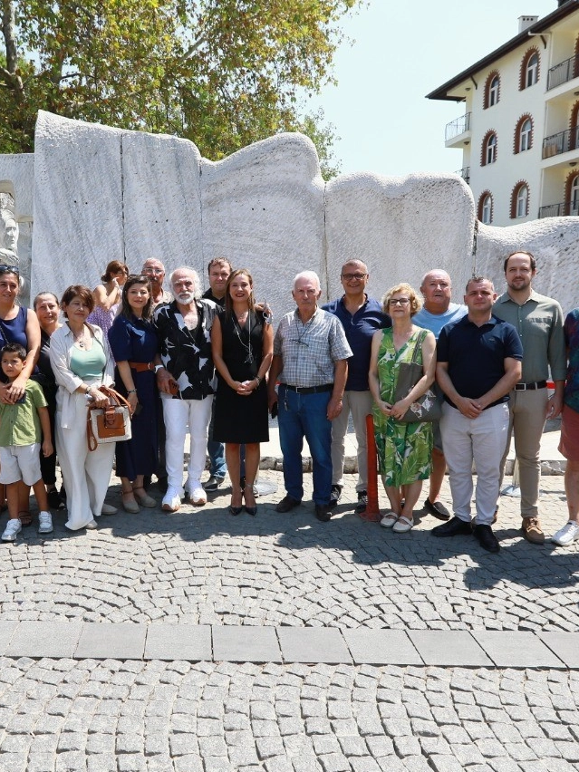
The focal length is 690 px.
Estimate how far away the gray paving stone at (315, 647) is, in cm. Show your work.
Edge pixels: (280, 644), (346, 645)
Physical span ≈ 30.1 cm
Apparent span = √((346 - 280)² + (645 - 644)²) = 66 px
Distance from the camera = focal length × physical span / apparent span = 690 × 30.1 / 66 = 314.7 cm
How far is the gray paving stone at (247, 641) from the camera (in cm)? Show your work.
Edge pixels: (212, 643), (278, 645)
Physical span ≈ 29.9 cm
Apparent span = √((278 - 212)² + (645 - 643)²) = 66 px
Distance from the camera = focal length × physical span / apparent span = 690 × 29.9 / 66 = 312.6 cm
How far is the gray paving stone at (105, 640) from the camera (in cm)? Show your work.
Edge pixels: (78, 640), (145, 642)
Physical span ≈ 30.6 cm
Apparent span = √((145 - 78)² + (642 - 640)²) = 67 px
Distance from the camera = focal length × physical span / apparent span = 690 × 30.6 / 67 = 315.1 cm
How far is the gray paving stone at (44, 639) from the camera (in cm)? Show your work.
Edge pixels: (12, 638), (78, 640)
Physical span ≈ 30.0 cm
Apparent span = √((78 - 12)² + (640 - 638)²) = 66 px
Distance from the camera = focal length × physical span / apparent span = 690 × 30.0 / 66 = 313.6 cm
